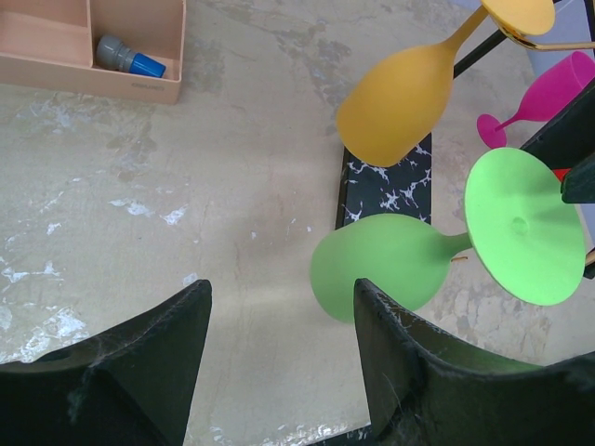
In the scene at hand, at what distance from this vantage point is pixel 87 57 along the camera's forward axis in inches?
14.23

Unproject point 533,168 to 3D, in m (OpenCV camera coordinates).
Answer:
(0.114, -0.028, 0.176)

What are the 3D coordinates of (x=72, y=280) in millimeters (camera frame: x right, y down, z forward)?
(-207, 49, 324)

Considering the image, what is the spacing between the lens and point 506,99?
71.8cm

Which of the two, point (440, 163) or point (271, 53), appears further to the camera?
point (440, 163)

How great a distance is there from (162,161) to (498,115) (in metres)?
0.625

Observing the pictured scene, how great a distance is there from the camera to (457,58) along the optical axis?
68.1 centimetres

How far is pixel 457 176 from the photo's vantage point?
588mm

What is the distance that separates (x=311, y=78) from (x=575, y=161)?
39.4 cm

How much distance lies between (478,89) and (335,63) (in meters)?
0.322

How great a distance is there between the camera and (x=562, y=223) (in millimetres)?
174

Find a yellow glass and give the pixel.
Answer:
(395,98)

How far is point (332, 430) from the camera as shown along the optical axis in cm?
38.7

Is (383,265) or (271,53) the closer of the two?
(383,265)

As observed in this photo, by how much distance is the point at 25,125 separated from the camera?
341 millimetres

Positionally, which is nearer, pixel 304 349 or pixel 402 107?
pixel 402 107

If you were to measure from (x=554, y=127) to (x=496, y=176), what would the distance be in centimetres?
4.4

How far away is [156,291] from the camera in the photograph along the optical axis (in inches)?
13.81
